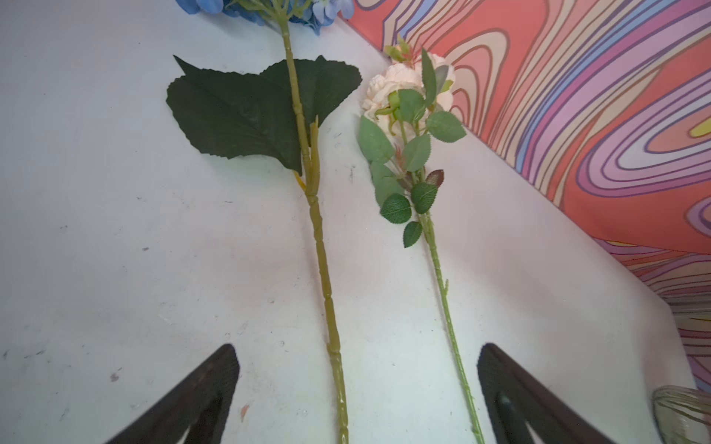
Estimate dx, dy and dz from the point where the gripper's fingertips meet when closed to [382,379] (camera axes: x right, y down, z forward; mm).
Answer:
(21, 73, 110)

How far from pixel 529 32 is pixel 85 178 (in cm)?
48.3

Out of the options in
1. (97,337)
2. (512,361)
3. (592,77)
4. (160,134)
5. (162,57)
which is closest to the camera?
(512,361)

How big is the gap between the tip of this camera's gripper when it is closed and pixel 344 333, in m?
0.114

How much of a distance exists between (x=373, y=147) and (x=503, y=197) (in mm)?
243

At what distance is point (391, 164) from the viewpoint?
292mm

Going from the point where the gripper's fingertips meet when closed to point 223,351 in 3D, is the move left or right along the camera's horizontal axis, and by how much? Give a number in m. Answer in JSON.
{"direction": "left", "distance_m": 0.047}

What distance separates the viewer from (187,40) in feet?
0.736

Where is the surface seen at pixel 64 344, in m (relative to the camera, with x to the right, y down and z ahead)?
(-0.156, 0.062, 0.131)

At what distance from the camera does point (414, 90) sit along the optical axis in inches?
10.38

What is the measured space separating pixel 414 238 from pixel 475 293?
0.099 m

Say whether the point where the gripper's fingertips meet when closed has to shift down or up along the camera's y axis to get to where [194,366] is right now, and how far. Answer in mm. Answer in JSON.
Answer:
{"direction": "down", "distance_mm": 34}

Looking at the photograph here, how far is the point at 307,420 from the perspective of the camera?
0.559 feet

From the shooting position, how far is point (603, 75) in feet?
1.108

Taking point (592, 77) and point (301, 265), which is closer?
point (301, 265)

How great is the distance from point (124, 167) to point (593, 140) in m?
0.597

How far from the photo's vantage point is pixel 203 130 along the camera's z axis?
19.7 cm

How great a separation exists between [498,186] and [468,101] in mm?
142

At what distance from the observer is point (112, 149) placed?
17.0cm

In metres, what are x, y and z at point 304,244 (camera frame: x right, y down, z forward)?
(-0.046, 0.021, 0.212)

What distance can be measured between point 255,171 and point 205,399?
0.550 feet

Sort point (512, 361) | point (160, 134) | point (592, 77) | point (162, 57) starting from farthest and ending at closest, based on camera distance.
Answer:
point (592, 77) → point (162, 57) → point (160, 134) → point (512, 361)

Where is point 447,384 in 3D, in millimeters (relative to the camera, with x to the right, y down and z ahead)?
(83, 144, 231)

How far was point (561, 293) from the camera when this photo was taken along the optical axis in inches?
14.76

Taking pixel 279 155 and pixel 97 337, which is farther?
pixel 279 155

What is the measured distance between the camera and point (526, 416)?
6.9 cm

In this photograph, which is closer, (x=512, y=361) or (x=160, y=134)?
(x=512, y=361)
